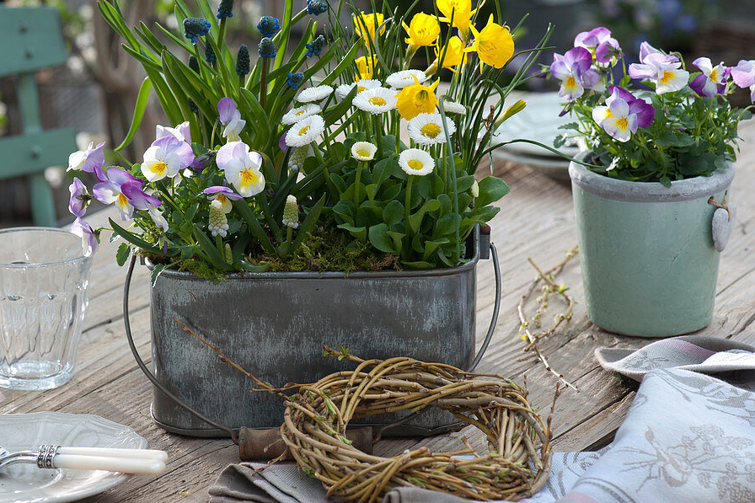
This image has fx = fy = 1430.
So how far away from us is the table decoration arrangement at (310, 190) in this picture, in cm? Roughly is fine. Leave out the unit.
104
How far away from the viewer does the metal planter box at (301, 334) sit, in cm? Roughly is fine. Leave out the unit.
101
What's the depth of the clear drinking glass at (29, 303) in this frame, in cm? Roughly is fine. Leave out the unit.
109
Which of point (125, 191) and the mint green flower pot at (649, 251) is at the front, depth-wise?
point (125, 191)
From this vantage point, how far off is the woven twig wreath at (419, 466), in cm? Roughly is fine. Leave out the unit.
92
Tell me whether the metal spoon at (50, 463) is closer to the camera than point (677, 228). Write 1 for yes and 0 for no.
1
